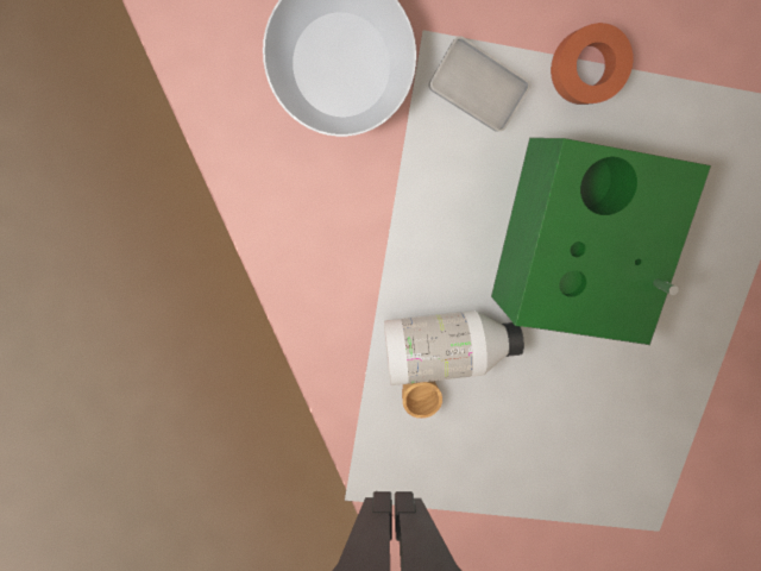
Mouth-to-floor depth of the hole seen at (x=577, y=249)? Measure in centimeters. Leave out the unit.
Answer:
1.1
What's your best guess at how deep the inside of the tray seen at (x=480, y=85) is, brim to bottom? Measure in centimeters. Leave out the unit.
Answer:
0.8
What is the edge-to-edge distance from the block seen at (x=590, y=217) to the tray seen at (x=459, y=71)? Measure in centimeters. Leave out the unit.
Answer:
2.4
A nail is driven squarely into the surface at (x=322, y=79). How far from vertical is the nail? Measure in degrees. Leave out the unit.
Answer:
0
